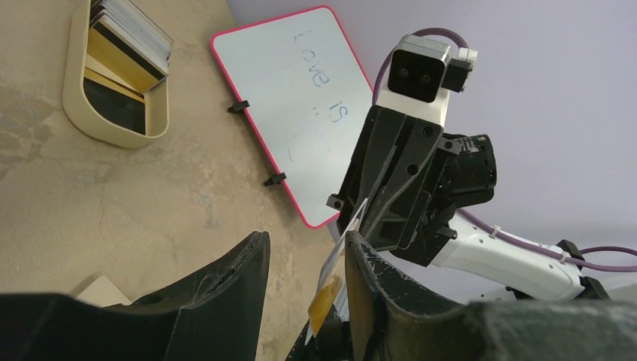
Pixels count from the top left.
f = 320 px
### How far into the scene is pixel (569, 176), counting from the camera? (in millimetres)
683

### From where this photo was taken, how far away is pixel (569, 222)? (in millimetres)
710

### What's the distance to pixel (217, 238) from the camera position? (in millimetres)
470

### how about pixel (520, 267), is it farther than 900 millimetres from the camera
nope

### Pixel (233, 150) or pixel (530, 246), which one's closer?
pixel (530, 246)

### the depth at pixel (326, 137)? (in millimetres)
674

